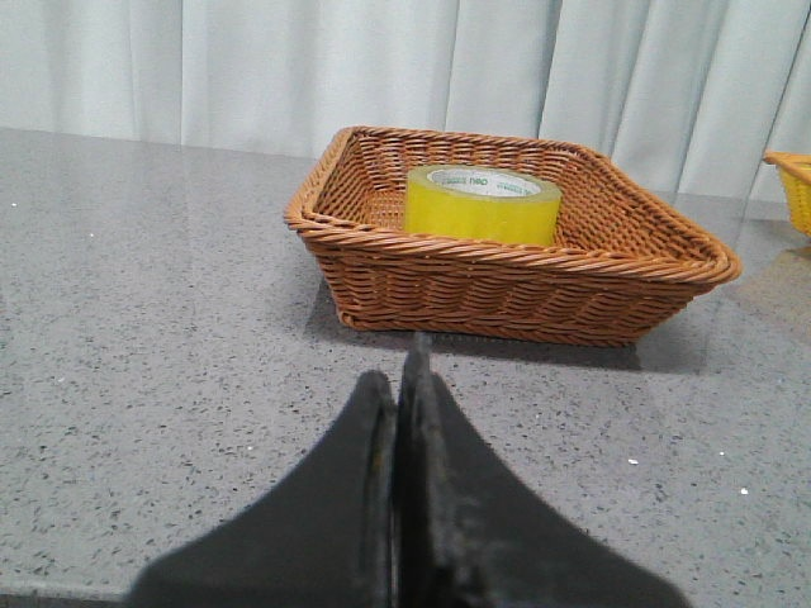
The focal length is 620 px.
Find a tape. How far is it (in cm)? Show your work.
Location: (460, 202)
Opposite edges: (407, 195), (558, 211)
Size in the image = √((558 - 407)² + (211 - 195)²) = 152 px
Real size ≈ 10.4 cm
Depth = focal length × real size / size in the image = 620 × 10.4 / 152 = 42.4 cm
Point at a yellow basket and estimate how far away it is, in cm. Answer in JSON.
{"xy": [790, 170], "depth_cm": 59.5}
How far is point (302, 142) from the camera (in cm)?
76.9
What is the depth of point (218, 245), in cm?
46.1
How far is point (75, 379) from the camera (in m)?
0.283
